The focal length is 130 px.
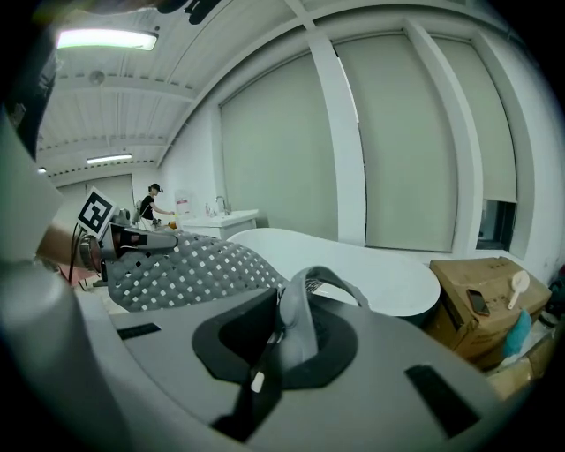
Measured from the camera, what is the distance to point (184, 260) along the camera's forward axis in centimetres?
23.6

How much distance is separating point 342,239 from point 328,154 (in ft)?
2.365

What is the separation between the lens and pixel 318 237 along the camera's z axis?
1.242m

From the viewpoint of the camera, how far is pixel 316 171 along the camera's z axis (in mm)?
1115

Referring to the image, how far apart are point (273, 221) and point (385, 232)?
43.17 inches

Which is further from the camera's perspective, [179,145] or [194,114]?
[179,145]

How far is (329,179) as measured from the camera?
1.071 m

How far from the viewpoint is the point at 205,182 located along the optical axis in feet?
5.932

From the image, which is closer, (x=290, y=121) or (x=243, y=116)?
(x=290, y=121)

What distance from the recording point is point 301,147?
3.698ft

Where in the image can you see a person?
[150, 204]

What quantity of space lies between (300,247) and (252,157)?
114.6 centimetres

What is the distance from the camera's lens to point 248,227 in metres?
1.305

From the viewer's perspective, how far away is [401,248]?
2.864 feet

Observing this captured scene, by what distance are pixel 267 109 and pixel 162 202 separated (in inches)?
186.12

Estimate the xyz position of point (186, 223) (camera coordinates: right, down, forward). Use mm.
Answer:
(-1134, 3, 1358)

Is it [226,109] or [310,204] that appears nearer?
[310,204]

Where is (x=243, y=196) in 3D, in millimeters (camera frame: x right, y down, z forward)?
(-519, -348, 1648)
